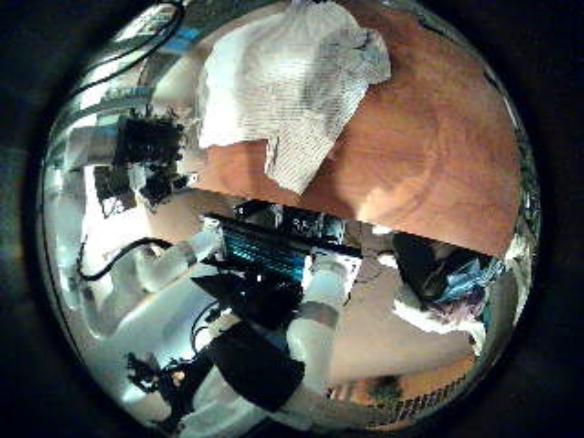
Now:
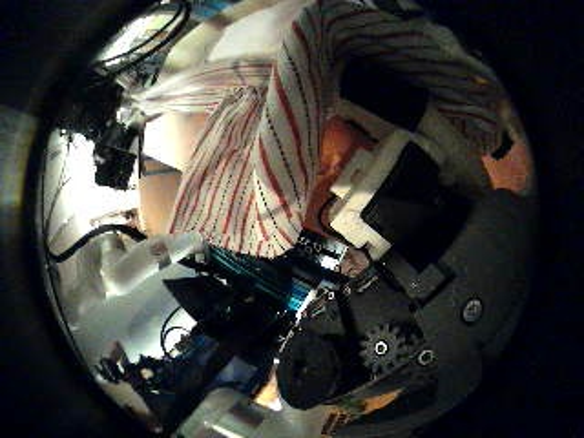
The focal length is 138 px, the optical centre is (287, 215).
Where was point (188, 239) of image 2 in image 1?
[209, 240]
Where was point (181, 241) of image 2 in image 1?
[203, 242]
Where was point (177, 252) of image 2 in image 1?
[201, 252]
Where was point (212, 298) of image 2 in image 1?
[233, 287]
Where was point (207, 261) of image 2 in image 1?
[225, 258]
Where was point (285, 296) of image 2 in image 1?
[290, 270]
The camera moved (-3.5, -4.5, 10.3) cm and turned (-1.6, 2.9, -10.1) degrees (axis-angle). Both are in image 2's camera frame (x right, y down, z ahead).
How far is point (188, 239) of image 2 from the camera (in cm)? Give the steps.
In image 1: (209, 240)
Lens distortion: too large to triangulate
Depth by eye ≈ 34.7 cm
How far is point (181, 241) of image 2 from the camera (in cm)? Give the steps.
In image 1: (203, 242)
Lens distortion: too large to triangulate
Depth by eye ≈ 32.7 cm
